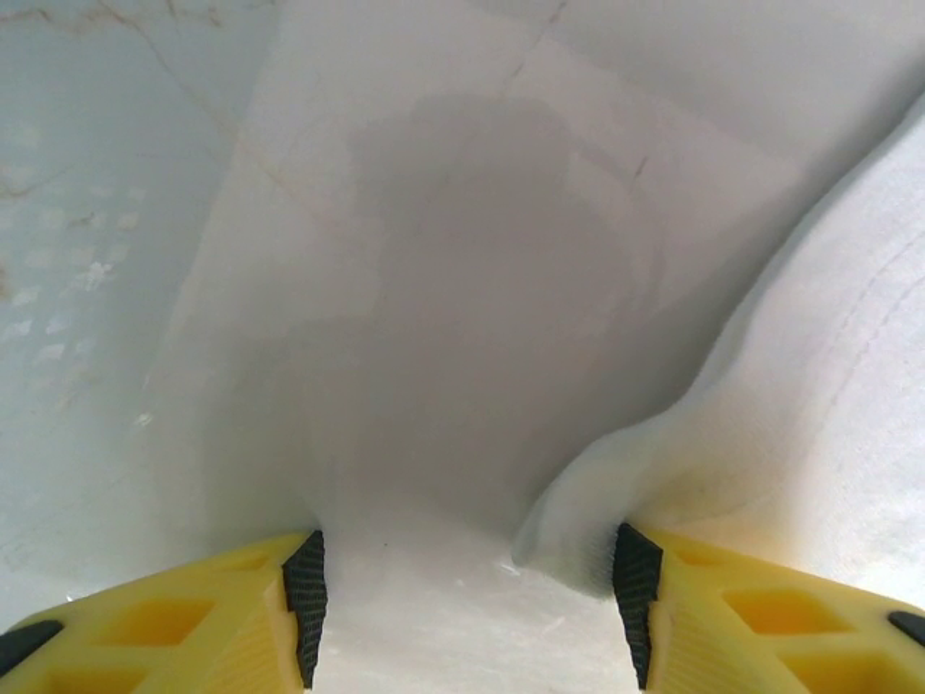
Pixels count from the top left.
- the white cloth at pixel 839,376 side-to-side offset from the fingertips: Right 0.054 metres.
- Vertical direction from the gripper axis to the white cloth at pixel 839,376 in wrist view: Up.
